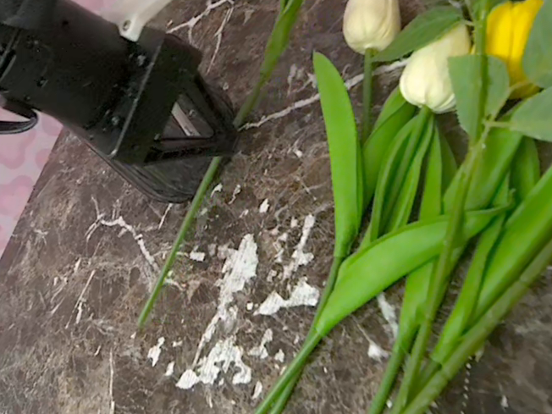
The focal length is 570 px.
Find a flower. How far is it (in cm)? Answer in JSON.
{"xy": [425, 80], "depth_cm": 29.3}
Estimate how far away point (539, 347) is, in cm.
22.6
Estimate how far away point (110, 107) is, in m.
0.313
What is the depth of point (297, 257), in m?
0.348
